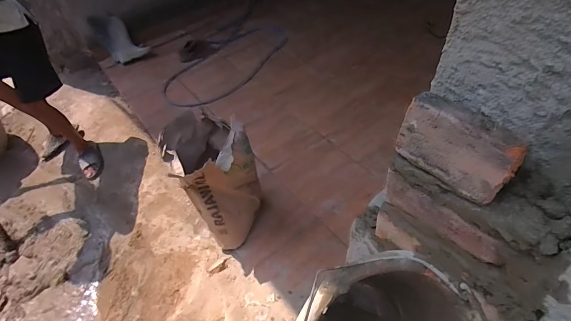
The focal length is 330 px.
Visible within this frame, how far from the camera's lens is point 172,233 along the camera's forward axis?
1581mm

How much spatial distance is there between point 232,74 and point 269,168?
0.85 metres

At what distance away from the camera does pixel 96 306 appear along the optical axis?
1.50 metres

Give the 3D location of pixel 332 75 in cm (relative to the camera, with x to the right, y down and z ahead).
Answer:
(29.9, -54.9, 214.2)

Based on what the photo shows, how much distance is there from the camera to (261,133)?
180.9 cm

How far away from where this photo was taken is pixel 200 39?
2312 mm

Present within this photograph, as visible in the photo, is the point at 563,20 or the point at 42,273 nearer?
the point at 563,20

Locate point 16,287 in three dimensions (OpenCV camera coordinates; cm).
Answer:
(-122.6, 57.8, 152.0)

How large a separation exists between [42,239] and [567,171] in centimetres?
196.0

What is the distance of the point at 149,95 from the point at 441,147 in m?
1.98

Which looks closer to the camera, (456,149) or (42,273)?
(456,149)

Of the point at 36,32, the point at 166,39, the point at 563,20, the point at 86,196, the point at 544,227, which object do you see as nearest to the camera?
the point at 563,20

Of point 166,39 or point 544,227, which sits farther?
point 166,39

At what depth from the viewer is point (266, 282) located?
1392 millimetres

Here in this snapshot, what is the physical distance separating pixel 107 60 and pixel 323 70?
4.753 feet

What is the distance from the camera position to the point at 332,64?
7.211ft

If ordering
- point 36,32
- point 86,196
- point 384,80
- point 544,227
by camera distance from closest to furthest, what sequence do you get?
point 544,227 → point 36,32 → point 86,196 → point 384,80

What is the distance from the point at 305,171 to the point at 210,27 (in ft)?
4.41

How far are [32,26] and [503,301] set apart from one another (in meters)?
1.86

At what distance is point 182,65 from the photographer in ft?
7.32

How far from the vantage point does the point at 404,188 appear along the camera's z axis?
1.710ft

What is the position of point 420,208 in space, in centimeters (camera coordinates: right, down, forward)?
(20.8, 7.4, 51.2)

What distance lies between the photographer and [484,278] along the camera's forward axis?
1.596 feet
